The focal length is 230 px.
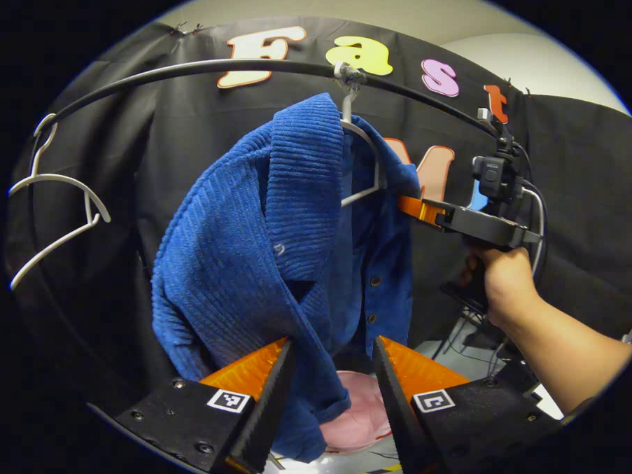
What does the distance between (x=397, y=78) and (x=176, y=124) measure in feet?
2.321

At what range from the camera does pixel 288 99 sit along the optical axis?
20.25 inches

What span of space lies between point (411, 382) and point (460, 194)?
820 millimetres

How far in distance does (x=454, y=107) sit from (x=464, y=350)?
1620mm

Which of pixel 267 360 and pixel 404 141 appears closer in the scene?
pixel 267 360

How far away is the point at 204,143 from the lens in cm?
52.4

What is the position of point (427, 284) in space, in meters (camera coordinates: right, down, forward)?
(0.453, 0.219, 0.810)

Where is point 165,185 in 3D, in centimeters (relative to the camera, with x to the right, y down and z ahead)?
(-43.7, -17.1, 52.7)

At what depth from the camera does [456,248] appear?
30.48 inches

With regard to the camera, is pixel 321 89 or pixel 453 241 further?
pixel 453 241

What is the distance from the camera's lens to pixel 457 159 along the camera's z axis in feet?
2.113

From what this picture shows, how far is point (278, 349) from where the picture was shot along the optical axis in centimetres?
11.9

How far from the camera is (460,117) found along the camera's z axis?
0.252 m

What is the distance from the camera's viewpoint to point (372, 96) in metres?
0.538

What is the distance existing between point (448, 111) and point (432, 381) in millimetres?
363

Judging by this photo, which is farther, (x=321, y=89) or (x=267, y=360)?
(x=321, y=89)

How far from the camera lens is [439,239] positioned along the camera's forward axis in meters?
0.740
